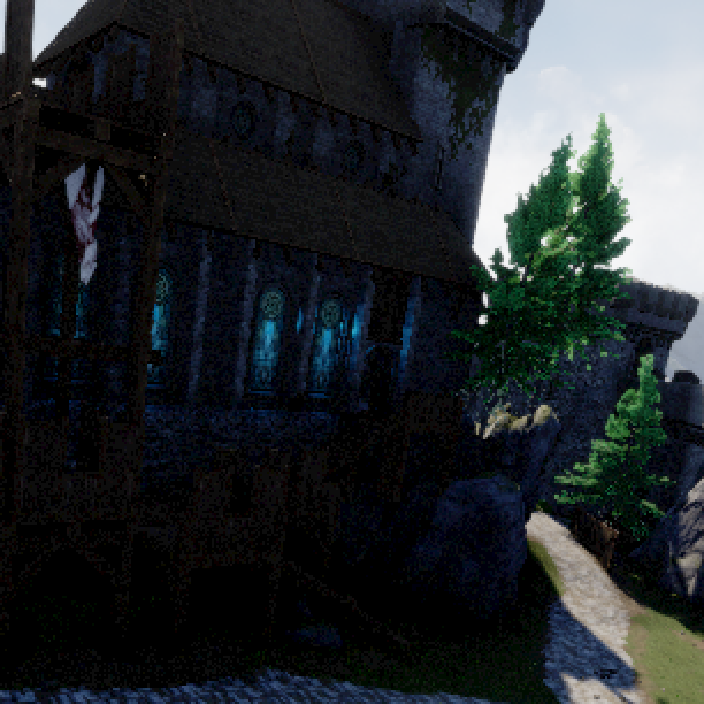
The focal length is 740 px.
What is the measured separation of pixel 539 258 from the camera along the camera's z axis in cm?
3419

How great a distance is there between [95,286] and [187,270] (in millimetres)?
3477

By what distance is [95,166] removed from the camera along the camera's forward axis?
17.7 metres

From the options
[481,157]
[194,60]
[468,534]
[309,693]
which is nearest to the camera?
[309,693]

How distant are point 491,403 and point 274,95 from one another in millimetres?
15085

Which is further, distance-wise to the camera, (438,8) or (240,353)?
(438,8)

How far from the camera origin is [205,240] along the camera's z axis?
24820 mm

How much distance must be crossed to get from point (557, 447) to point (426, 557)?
33.0 metres

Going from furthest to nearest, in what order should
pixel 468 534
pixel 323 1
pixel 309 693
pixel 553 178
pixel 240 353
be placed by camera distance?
1. pixel 323 1
2. pixel 553 178
3. pixel 468 534
4. pixel 240 353
5. pixel 309 693

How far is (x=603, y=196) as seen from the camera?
1520 inches

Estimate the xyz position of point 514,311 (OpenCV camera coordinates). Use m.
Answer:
(6.23, -1.28, 33.03)

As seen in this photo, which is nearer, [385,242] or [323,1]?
[385,242]

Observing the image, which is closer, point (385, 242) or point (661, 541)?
point (385, 242)

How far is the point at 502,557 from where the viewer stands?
31475 millimetres

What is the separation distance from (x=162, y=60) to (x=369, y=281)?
15.4 meters

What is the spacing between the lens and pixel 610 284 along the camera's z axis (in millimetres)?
37661

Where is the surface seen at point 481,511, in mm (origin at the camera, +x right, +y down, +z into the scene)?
(5026, 6594, 30570)

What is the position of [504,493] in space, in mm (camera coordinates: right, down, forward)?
(5915, 5889, 30908)

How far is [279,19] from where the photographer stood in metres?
32.7

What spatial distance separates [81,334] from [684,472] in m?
45.2

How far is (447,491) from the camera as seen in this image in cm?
3061

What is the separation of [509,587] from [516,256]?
13.7 meters

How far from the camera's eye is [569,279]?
32466 mm
